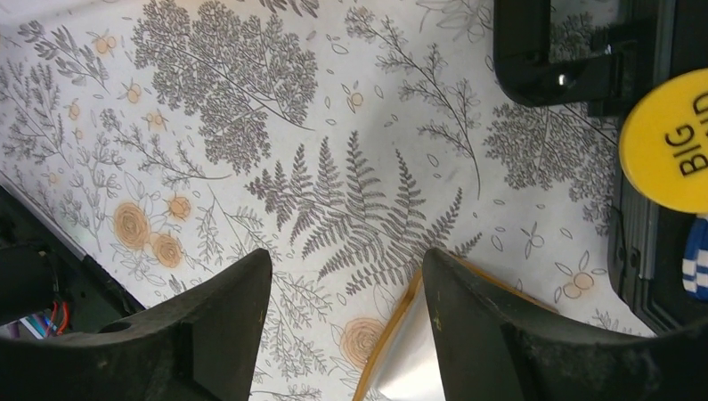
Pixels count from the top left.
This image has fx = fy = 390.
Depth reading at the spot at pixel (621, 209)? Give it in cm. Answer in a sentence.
The camera is 17.8cm from the spot at pixel (621, 209).
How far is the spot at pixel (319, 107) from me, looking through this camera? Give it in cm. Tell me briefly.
About 24.4cm.
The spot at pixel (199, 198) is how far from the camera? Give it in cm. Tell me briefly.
Looks like 28.5cm.
